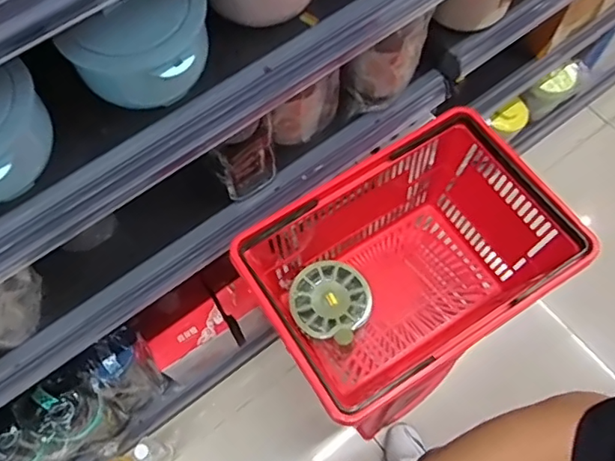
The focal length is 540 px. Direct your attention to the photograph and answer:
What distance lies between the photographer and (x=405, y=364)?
96.8cm

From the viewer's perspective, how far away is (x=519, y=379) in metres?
2.072

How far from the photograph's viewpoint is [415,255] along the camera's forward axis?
1.099 meters

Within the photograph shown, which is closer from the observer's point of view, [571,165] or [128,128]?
[128,128]

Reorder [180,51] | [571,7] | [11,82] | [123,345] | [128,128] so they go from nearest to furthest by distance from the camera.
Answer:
[11,82]
[180,51]
[128,128]
[123,345]
[571,7]

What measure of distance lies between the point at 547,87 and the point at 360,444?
1036 millimetres

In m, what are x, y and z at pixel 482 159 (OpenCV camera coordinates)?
(0.304, -0.123, 0.963)

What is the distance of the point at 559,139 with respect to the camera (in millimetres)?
1808

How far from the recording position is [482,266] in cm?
106.3

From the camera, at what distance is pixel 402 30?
767 mm

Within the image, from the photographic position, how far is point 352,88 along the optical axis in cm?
90.0

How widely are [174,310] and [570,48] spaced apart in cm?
111.7

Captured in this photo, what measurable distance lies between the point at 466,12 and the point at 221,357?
2.821 feet

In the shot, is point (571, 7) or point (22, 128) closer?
point (22, 128)

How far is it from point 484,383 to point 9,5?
2027 millimetres

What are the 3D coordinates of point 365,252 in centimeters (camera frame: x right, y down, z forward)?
(11.5, 4.4, 108.7)

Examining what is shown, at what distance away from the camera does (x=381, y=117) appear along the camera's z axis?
3.124ft

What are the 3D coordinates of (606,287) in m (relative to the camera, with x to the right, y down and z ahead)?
(1.063, 0.202, 1.997)

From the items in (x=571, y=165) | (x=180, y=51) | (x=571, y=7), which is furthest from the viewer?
(x=571, y=165)

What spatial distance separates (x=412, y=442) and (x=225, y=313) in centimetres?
56.1

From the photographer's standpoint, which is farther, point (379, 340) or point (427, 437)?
point (427, 437)

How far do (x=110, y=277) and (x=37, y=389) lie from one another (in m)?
0.284

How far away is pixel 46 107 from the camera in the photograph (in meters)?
0.543
